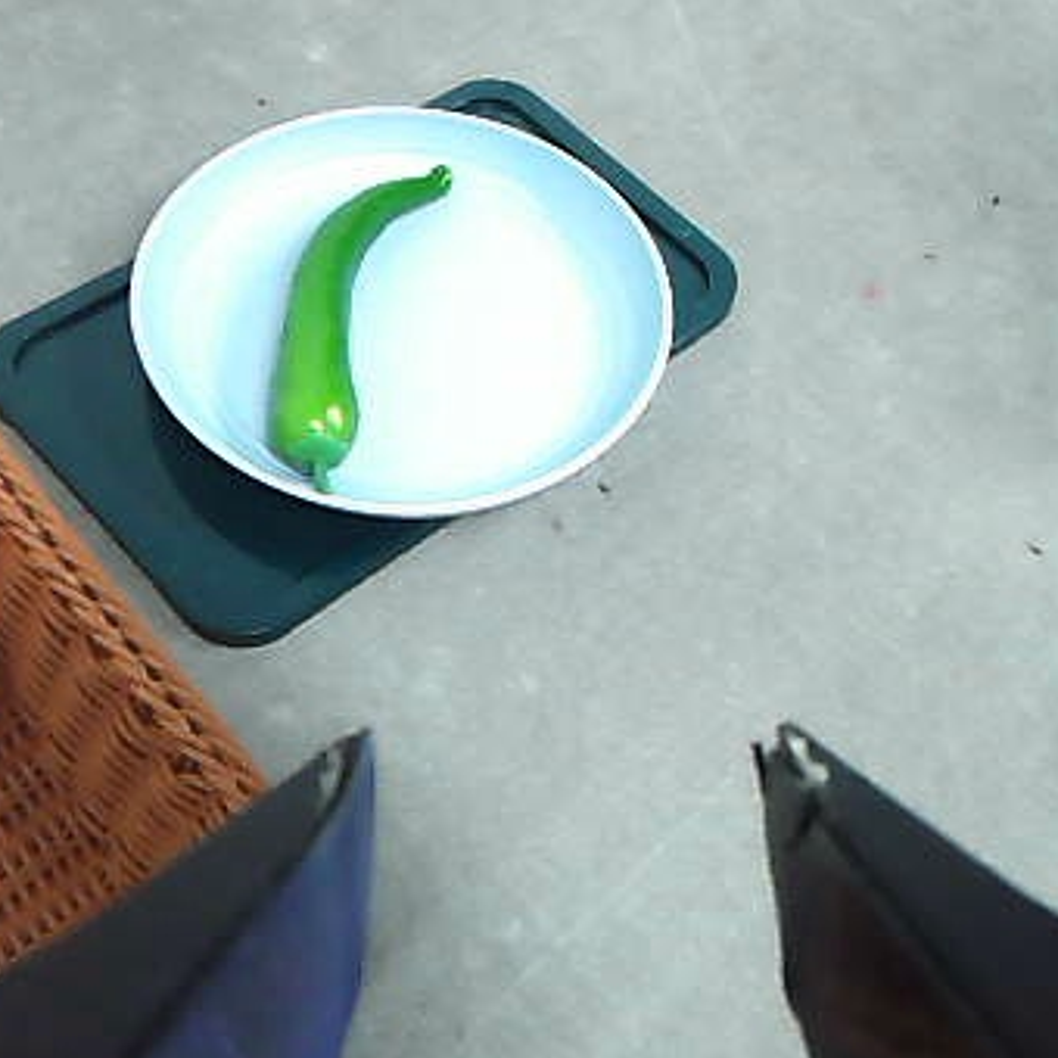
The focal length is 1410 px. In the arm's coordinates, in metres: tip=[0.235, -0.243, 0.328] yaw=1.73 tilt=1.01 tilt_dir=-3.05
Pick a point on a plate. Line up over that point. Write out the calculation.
Plate: at (518, 368)
Going straight down, the gripper lands: below the picture
Error right in the picture ≈ 0.009 m
Error up in the picture ≈ 0.315 m
Picture right, in the arm's axes = (cos(yaw), sin(yaw)) = (cos(1.73), sin(1.73)) = (-0.159, 0.987)
Picture up, in the arm's axes = (-sin(yaw), cos(yaw)) = (-0.987, -0.159)
Move = error right × picture right + error up × picture up = 0.009 × (-0.159, 0.987) + 0.315 × (-0.987, -0.159) = (-0.312, -0.041) m
Goal = tip + move = (0.235, -0.243) + (-0.312, -0.041) = (-0.077, -0.284) m
Distance to move = √((-0.312)² + (-0.041)²) = 0.315 m
Lined up already (within 0.02 m)? 0.315 ≥ 0.02, so no
